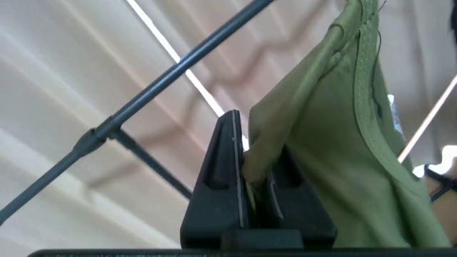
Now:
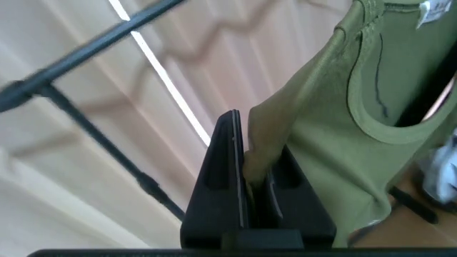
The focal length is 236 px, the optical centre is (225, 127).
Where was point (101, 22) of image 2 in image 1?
[155, 62]
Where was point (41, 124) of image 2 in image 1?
[109, 157]
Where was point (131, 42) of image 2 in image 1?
[183, 79]
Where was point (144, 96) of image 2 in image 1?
[195, 123]
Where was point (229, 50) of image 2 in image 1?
[274, 70]
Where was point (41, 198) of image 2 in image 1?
[112, 221]
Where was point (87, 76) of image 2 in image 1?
[145, 111]
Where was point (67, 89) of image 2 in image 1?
[130, 128]
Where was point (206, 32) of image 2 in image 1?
[249, 56]
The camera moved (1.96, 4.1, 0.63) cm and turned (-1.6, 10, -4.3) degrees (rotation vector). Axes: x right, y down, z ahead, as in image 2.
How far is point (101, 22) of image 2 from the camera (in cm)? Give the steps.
Same point in image 1: (155, 62)
Lens distortion: small
Corrected for the turn = (155, 62) rotated by (1.6, -10, 4.3) degrees = (112, 43)
Shift in y = 43 − 22 = 21 px
Pixels from centre = 43 − 127 = -84 px
Depth = (focal length × move down − pixels from centre × move ahead) ÷ shift = (236 × 4.1 − (-84) × 0.63) ÷ 21 = (967.6 − (-52.92)) ÷ 21 = 1020.52 ÷ 21 = 48.6 cm
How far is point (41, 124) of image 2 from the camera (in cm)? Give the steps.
Same point in image 1: (109, 157)
Lens distortion: small
Corrected for the turn = (109, 157) rotated by (1.6, -10, 4.3) degrees = (51, 142)
Shift in y = 142 − 124 = 18 px
Pixels from centre = 142 − 127 = 15 px
Depth = (focal length × move down − pixels from centre × move ahead) ÷ shift = (236 × 4.1 − 15 × 0.63) ÷ 18 = (967.6 − 9.45) ÷ 18 = 958.15 ÷ 18 = 53.2 cm
